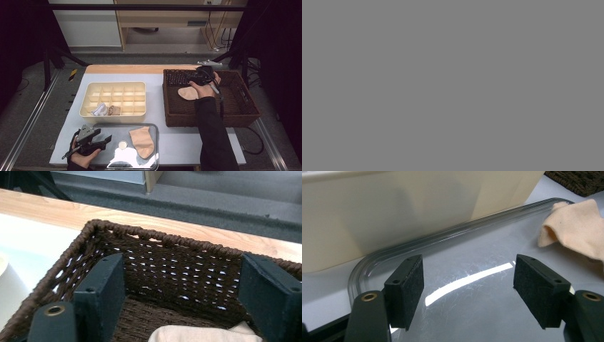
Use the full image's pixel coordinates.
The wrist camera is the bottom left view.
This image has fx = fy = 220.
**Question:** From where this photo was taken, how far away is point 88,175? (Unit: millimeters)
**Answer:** It's roughly 1578 mm from the lens.

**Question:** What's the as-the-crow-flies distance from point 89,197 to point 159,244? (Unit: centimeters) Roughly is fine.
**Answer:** I get 147 cm.

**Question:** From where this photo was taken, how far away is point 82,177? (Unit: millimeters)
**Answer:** Its depth is about 1617 mm.

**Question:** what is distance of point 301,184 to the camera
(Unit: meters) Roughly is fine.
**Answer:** The depth is 1.48 m.

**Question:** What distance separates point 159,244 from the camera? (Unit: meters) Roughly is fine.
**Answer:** Its depth is about 0.21 m.

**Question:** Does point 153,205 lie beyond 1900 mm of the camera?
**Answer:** Nope.

